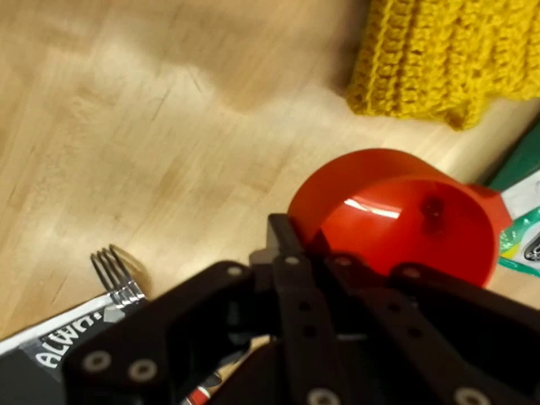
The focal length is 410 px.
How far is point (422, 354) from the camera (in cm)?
8.1
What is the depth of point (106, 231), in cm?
32.6
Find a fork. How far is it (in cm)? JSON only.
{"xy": [114, 275], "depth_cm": 34.5}
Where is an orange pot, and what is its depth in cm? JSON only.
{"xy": [401, 225], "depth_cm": 19.1}
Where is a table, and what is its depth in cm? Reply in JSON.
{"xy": [58, 157], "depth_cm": 29.3}
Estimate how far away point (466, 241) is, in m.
0.17
